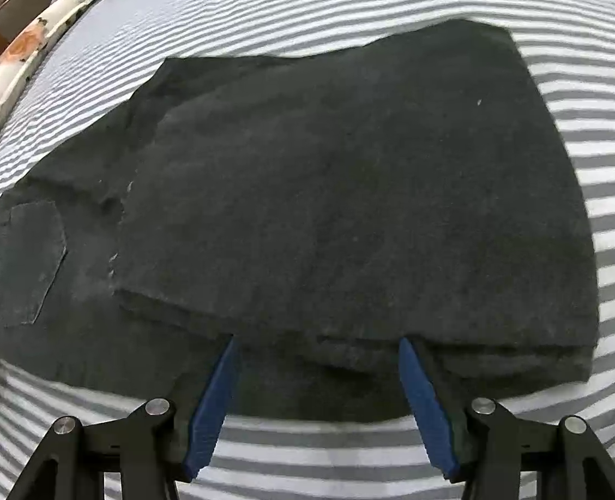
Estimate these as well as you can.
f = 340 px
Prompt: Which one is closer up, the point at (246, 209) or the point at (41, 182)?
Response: Between the point at (246, 209) and the point at (41, 182), the one that comes first in depth is the point at (246, 209).

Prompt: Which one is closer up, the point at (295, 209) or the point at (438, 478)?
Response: Between the point at (295, 209) and the point at (438, 478), the one that comes first in depth is the point at (438, 478).

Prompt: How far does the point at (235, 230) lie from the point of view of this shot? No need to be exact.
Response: The z-distance from the camera to the point at (235, 230) is 0.17 meters.

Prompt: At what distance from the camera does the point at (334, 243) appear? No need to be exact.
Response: From the viewpoint of this photo, the point at (334, 243) is 0.15 meters away.

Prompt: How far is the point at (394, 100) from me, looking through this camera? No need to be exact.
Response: In camera coordinates, the point at (394, 100) has a depth of 0.17 meters.

